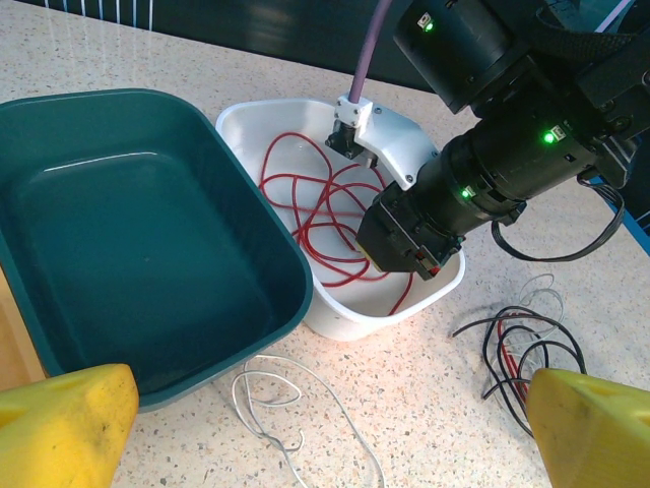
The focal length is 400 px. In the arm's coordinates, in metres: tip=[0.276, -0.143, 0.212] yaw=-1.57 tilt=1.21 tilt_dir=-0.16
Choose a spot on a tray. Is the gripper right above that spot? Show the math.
Tray: pixel (351, 323)
Going straight down, the gripper lands: below the picture
Error right in the picture: about 0.075 m
Error up in the picture: about 0.105 m
Picture right, in the arm's axes = (cos(yaw), sin(yaw)) = (cos(-1.57), sin(-1.57)) = (0.001, -1.000)
Picture up, in the arm's axes = (-sin(yaw), cos(yaw)) = (1.000, 0.001)
Move = error right * picture right + error up * picture up = 0.075 * (0.001, -1.000) + 0.105 * (1.000, 0.001) = (0.105, -0.075) m
Target = tip + move = (0.276, -0.143) + (0.105, -0.075) = (0.381, -0.218) m
Length of the move = sqrt(0.105^2 + (-0.075)^2) = 0.129 m
Lined up (within 0.02 m)? 0.129 >= 0.02, so no
